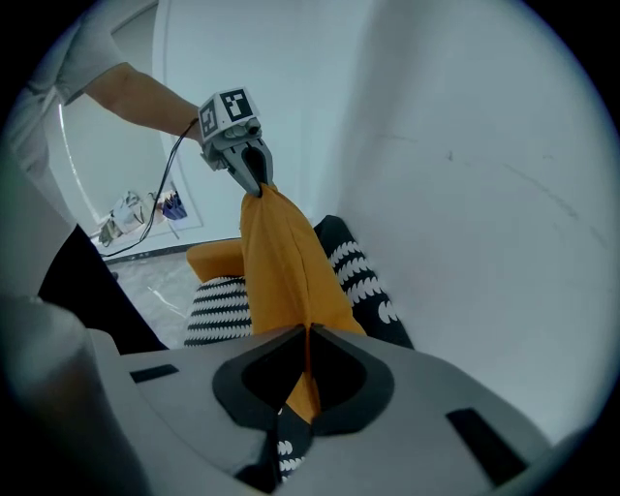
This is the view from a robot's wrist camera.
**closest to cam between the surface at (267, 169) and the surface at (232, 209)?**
the surface at (267, 169)

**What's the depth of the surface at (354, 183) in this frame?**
39.7 cm

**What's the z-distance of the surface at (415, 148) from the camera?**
17.7 cm

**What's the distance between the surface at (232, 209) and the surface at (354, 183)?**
108.2 cm

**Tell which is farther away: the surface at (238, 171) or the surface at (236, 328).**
the surface at (236, 328)

